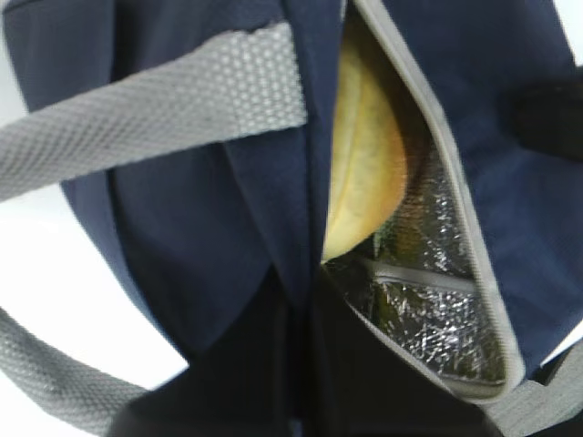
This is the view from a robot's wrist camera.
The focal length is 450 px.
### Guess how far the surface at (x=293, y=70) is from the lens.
About 9.2 centimetres

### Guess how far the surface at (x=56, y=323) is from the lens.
About 27.6 centimetres

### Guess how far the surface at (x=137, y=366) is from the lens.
About 29.5 centimetres

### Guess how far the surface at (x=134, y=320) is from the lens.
About 29.0 centimetres

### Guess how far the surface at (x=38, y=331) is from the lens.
About 27.3 centimetres

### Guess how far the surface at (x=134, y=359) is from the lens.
About 29.3 centimetres

